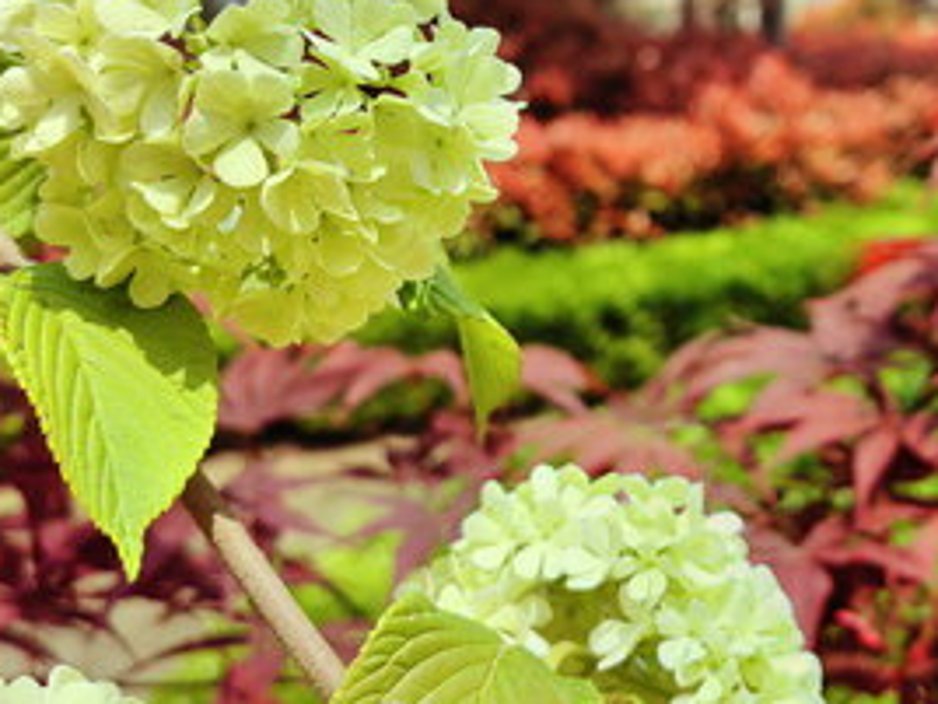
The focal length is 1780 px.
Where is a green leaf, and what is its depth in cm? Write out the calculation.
Position in the image: (110, 390)
Edge pixels: (43, 264), (169, 502)
Size in the image = √((169 - 43)² + (502 - 264)²) = 269 px
Physical size ≈ 5.4 cm
Distance = focal length · physical size / size in the image = 1780 · 5.4 / 269 = 35.7 cm
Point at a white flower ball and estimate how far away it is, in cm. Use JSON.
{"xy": [243, 75], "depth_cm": 35.8}
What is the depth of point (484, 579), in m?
0.388
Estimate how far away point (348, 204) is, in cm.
36.2
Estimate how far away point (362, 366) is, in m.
0.493
